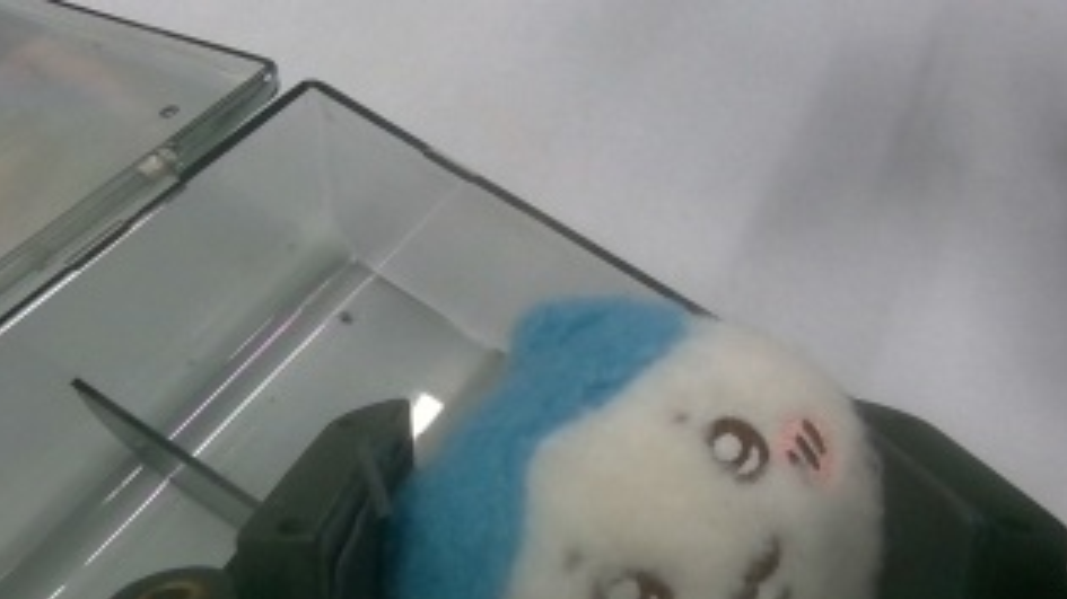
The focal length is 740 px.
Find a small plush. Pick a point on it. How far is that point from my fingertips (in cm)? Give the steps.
Where the fingertips would meet: at (615, 448), depth ≈ 11.2 cm
Small plush: at (635, 539), depth ≈ 6.3 cm
Forward = object depth − fingertip depth = 6.3 − 11.2 = -4.9 cm
Right of the fingertips ≈ -0.3 cm
Down from the fingertips ≈ 0.5 cm
Distance = √(forward² + right² + down²) = √((-4.9)² + (-0.3)² + 0.5²) = 4.9 cm
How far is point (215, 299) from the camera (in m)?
0.138
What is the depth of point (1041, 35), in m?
0.265
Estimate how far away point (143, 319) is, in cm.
12.3
